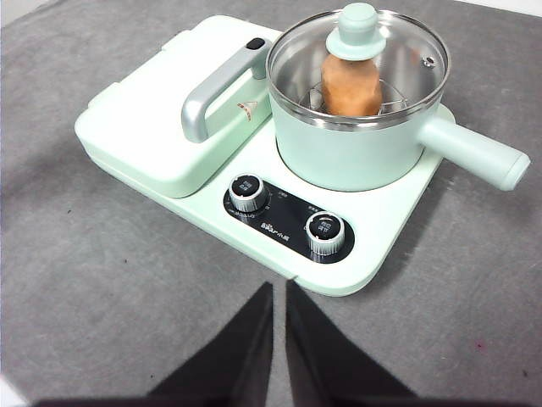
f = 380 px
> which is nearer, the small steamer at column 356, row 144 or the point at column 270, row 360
The point at column 270, row 360
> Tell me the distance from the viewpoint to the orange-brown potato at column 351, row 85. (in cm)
33.1 centimetres
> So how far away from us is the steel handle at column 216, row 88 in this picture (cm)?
36.3 centimetres
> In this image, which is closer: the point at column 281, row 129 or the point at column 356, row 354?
The point at column 356, row 354
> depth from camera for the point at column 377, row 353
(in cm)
33.2 centimetres
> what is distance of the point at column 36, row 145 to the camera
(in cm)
53.4 centimetres
